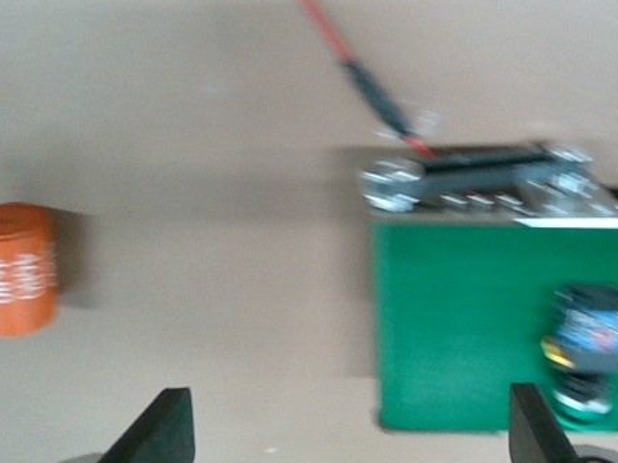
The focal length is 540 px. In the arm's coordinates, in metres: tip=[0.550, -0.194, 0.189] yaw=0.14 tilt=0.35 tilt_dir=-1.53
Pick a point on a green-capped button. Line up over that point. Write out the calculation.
Green-capped button: pixel (589, 350)
Going straight down, the gripper lands at: (376, 207)
Offset right in the picture ~ 0.119 m
Offset up in the picture ~ -0.083 m
Picture right, in the arm's axes = (cos(yaw), sin(yaw)) = (cos(0.14), sin(0.14)) = (0.990, 0.140)
Picture up, in the arm's axes = (-sin(yaw), cos(yaw)) = (-0.140, 0.990)
Move = offset right * picture right + offset up * picture up = 0.119 * (0.990, 0.140) + (-0.083) * (-0.140, 0.990) = (0.129, -0.066) m
Target = tip + move = (0.550, -0.194) + (0.129, -0.066) = (0.679, -0.260) m
Distance to move = sqrt(0.129**2 + (-0.066)**2) = 0.145 m
Lined up before moving (within 0.02 m)? 0.145 >= 0.02, so no
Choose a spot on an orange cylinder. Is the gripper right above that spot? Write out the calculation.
Orange cylinder: pixel (10, 271)
Going straight down, the gripper lands at: (376, 207)
Offset right in the picture ~ -0.234 m
Offset up in the picture ~ -0.056 m
Picture right, in the arm's axes = (cos(yaw), sin(yaw)) = (cos(0.14), sin(0.14)) = (0.990, 0.140)
Picture up, in the arm's axes = (-sin(yaw), cos(yaw)) = (-0.140, 0.990)
Move = offset right * picture right + offset up * picture up = -0.234 * (0.990, 0.140) + (-0.056) * (-0.140, 0.990) = (-0.224, -0.088) m
Target = tip + move = (0.550, -0.194) + (-0.224, -0.088) = (0.326, -0.282) m
Distance to move = sqrt((-0.224)**2 + (-0.088)**2) = 0.241 m
Lined up (within 0.02 m)? 0.241 >= 0.02, so no
